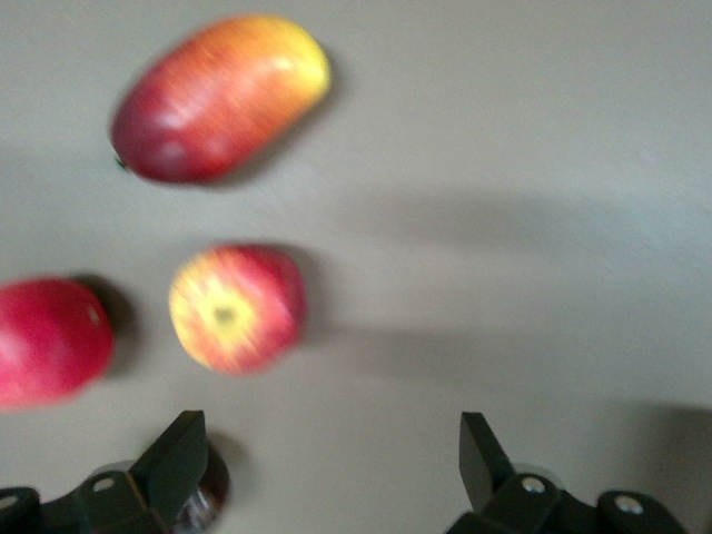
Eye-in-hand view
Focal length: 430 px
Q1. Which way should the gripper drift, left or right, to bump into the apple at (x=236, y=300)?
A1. left

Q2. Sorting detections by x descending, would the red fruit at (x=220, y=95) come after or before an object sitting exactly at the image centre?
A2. after

